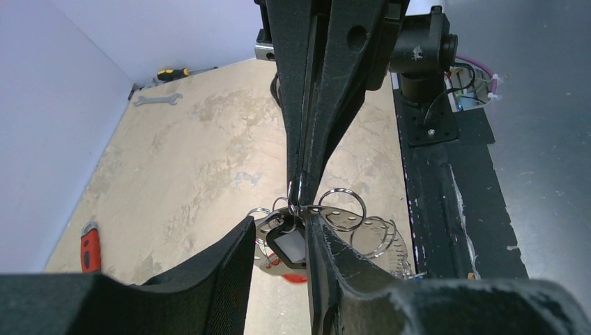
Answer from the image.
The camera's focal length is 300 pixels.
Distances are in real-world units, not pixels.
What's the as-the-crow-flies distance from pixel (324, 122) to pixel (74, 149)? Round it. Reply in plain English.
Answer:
Roughly 0.81 m in a straight line.
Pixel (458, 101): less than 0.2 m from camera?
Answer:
no
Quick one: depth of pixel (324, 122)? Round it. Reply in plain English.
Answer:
Approximately 0.13 m.
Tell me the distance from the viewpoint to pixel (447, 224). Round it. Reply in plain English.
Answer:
Roughly 0.38 m.
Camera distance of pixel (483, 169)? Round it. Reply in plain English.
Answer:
The camera is 0.39 m from pixel (483, 169).
